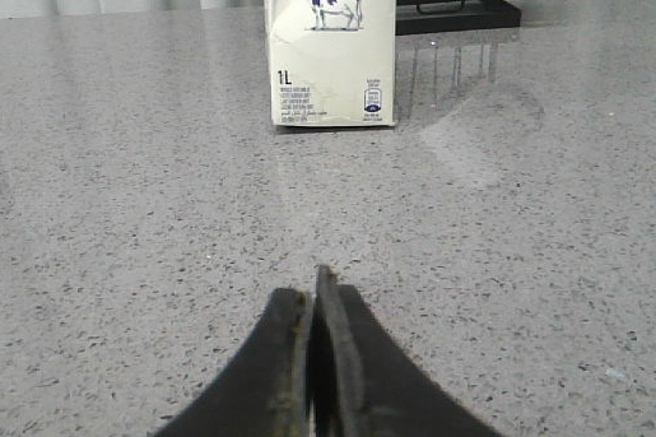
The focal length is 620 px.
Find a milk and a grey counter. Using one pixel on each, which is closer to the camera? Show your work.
Milk: pixel (333, 29), depth ≈ 35.4 cm
Grey counter: pixel (94, 227), depth ≈ 29.9 cm
Compare the depths: 29.9 < 35.4
Answer: grey counter
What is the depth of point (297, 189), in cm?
32.1
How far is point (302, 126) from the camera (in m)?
0.40
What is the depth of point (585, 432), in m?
0.18
